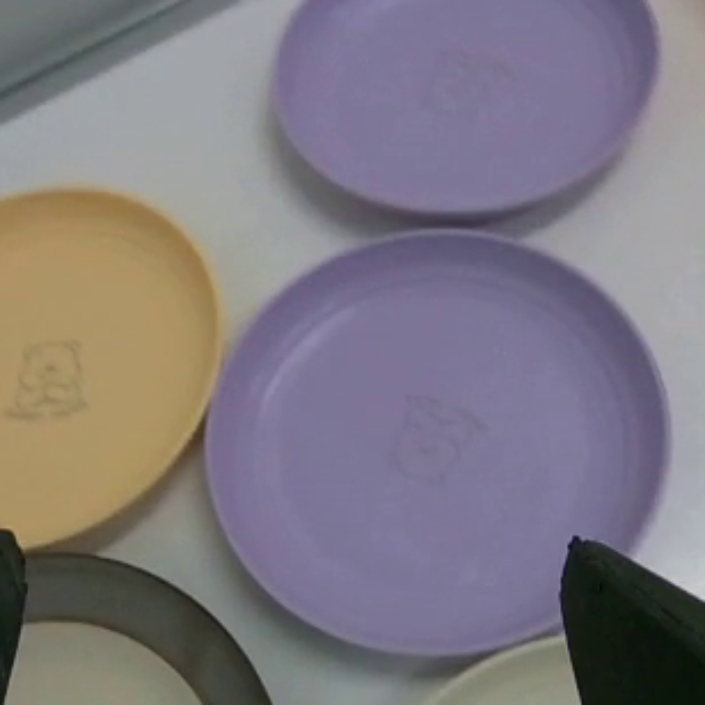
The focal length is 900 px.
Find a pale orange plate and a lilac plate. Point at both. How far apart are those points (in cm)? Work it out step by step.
Pale orange plate: pixel (33, 367), depth ≈ 45.1 cm
Lilac plate: pixel (438, 408), depth ≈ 41.4 cm
Difference across the image ≈ 20.1 cm
Depth difference = 45.1 − 41.4 = 3.7 cm
Total distance = √(difference across the image² + depth difference²) = √(20.1² + 3.7²) = 20.4 cm
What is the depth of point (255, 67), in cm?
51.6
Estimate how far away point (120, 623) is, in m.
0.374
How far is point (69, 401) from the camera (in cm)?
44.0
